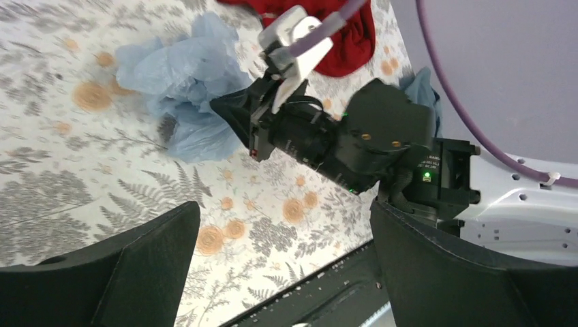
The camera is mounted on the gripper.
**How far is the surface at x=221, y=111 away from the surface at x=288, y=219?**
Somewhere around 21.9 centimetres.

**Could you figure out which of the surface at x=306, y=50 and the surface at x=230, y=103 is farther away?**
The more distant is the surface at x=230, y=103.

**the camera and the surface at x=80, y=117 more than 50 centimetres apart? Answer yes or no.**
no

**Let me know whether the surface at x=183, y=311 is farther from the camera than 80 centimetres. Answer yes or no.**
no

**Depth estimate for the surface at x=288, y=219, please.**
Roughly 48.3 centimetres.

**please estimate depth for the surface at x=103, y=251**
The surface at x=103, y=251 sits about 8.2 centimetres away.

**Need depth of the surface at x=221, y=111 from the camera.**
Approximately 34.7 centimetres.

